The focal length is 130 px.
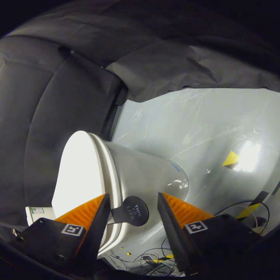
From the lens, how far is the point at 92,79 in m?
0.618

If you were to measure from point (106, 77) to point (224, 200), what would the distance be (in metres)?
0.914

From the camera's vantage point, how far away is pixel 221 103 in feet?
1.416

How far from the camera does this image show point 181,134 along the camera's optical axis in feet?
1.760

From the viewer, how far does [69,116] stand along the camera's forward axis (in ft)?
1.975

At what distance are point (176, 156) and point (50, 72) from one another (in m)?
0.759

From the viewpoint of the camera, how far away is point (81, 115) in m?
0.659

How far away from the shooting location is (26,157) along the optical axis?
19.02 inches

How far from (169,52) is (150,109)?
39.4 centimetres

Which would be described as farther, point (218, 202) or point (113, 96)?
point (113, 96)

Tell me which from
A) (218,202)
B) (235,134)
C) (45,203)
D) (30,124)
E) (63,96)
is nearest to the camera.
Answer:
(218,202)

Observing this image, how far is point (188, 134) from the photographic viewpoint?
0.510 meters

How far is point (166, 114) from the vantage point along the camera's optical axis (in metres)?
0.624

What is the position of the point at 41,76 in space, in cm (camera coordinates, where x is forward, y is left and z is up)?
(40.0, 46.8, 36.2)

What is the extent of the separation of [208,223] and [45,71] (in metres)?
0.763

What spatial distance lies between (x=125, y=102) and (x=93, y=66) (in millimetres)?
411

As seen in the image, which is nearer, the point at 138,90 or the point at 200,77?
the point at 200,77

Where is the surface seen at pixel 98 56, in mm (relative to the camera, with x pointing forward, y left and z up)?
(535, 220, 537)

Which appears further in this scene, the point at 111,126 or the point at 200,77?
the point at 111,126

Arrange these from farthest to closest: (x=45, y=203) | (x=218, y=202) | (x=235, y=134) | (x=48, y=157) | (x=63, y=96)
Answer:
1. (x=45, y=203)
2. (x=48, y=157)
3. (x=63, y=96)
4. (x=235, y=134)
5. (x=218, y=202)

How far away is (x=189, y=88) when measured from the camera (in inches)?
22.21

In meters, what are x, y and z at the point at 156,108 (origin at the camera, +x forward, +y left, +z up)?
(0.687, -0.095, 0.205)

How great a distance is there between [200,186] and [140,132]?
1.497 feet
